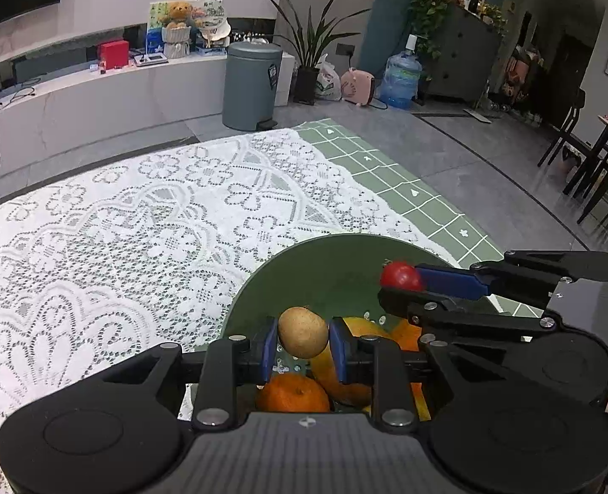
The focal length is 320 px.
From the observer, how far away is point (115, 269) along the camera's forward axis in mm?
263

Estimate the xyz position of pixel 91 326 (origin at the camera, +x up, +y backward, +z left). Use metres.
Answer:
(-0.067, -0.216, 0.180)

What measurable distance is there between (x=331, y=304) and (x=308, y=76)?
1.744m

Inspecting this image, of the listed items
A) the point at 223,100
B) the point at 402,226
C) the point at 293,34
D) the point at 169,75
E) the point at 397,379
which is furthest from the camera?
the point at 293,34

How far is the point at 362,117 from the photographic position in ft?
5.839

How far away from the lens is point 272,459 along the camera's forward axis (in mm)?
48

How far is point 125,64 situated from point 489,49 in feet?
10.348

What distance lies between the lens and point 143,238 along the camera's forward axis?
296 mm

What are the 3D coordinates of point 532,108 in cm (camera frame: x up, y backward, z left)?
(223.7, -370.8, -364.7)

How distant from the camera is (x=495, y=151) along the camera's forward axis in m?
1.970

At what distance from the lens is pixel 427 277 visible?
19.5cm

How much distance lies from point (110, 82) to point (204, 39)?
20.95 inches

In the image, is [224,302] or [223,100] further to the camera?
[223,100]

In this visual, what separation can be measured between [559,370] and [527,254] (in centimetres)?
10.2

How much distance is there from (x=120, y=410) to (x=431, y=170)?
1.615 meters

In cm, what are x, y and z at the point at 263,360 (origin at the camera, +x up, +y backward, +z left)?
(-4.0, -10.5, 1.4)

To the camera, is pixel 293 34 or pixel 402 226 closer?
pixel 402 226

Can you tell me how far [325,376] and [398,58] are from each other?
2312 mm

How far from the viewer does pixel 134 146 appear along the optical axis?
1180 mm

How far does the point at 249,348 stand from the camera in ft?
0.368

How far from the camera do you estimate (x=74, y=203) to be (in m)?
0.311

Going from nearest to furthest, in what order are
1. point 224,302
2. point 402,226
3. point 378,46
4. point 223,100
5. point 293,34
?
point 224,302 → point 402,226 → point 223,100 → point 293,34 → point 378,46

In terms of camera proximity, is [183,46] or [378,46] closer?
[183,46]
